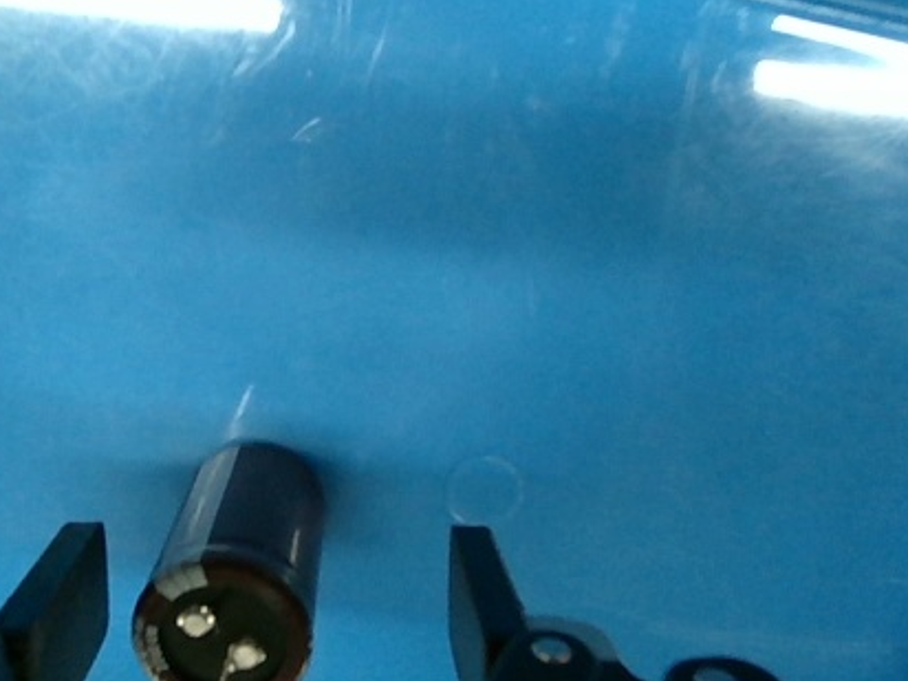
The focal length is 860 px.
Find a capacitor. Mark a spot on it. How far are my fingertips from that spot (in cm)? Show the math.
Where the fingertips would meet: pixel (275, 594), depth: about 16.4 cm
Capacitor: pixel (236, 576), depth: about 14.0 cm
Ahead = object depth - fingertip depth = 14.0 - 16.4 = -2.4 cm
Right of the fingertips: about -0.5 cm
Down from the fingertips: about -1.2 cm
Total distance = sqrt(ahead^2 + right^2 + down^2) = sqrt((-2.4)^2 + (-0.5)^2 + (-1.2)^2) = 2.7 cm
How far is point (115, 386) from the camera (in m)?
0.18
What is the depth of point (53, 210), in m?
0.17
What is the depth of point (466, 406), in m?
0.18
